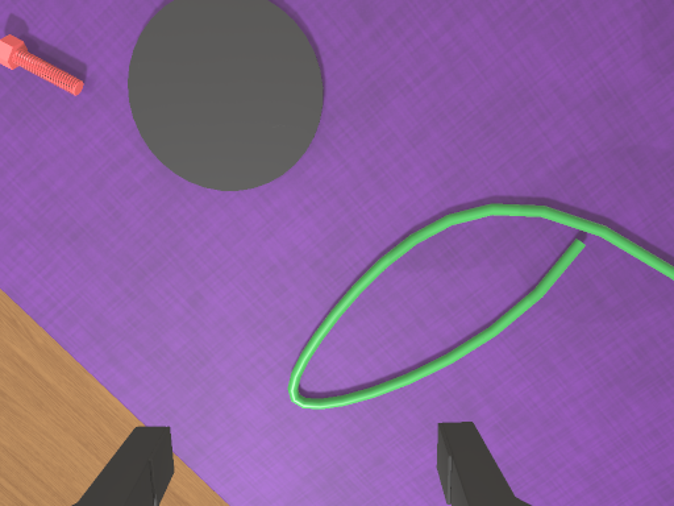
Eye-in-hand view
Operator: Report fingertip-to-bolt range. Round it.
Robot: 22 cm.
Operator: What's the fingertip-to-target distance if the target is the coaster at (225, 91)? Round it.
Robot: 18 cm.
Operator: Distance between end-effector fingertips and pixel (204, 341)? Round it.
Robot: 17 cm.
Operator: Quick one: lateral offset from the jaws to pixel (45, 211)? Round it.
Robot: 14 cm to the left.
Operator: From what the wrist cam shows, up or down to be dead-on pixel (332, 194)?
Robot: Up.
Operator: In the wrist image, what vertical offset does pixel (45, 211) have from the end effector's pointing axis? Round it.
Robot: 4 cm up.
